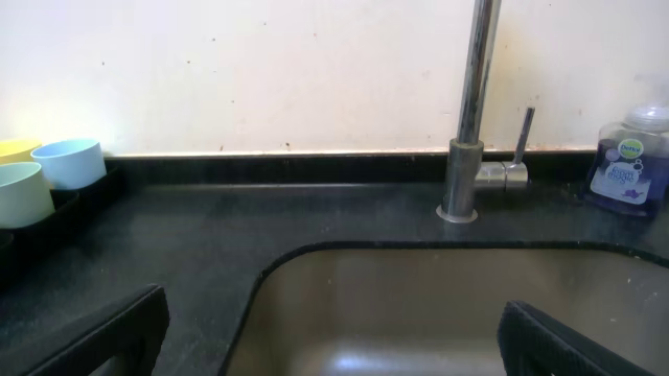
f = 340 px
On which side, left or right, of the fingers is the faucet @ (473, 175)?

right

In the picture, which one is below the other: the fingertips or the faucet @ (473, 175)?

the fingertips

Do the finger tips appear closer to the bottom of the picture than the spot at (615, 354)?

no

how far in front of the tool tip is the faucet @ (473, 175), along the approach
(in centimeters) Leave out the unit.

28.0

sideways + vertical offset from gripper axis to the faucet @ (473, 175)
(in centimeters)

right 15.2; down 9.0

